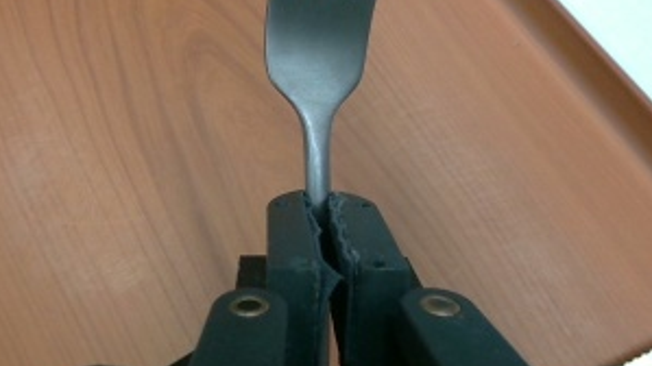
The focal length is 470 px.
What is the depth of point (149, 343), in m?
0.15
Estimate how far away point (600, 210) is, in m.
0.16
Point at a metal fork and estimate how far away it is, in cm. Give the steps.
Position in the image: (321, 40)
Opposite edges: (267, 56), (361, 76)
Size in the image = sqrt((361 - 267)**2 + (76 - 56)**2) = 96 px
Real size ~ 2.3 cm
Depth = focal length * real size / size in the image = 470 * 2.3 / 96 = 11.3 cm
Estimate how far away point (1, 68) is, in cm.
18.7
